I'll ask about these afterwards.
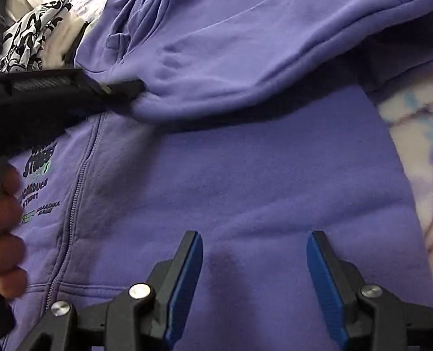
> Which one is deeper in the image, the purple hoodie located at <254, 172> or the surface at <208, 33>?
the surface at <208, 33>
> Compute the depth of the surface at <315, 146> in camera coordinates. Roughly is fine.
14 cm
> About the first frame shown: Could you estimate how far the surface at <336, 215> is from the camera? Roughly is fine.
12 cm
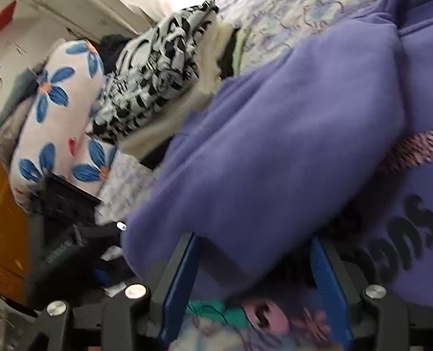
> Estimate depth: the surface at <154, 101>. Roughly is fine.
47 cm
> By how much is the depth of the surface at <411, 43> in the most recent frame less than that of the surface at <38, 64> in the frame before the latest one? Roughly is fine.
25 cm
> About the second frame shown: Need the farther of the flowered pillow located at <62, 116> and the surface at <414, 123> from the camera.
the flowered pillow located at <62, 116>
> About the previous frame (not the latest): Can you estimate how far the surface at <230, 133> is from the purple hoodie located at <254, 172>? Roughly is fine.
3 cm
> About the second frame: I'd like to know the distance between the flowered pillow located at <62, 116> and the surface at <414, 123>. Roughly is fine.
95 cm
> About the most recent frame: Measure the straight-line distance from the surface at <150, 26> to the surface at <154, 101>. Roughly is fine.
114 cm
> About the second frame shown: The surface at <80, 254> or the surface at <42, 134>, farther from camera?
the surface at <42, 134>
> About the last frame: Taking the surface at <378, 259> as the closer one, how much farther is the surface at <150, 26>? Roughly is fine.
122 cm
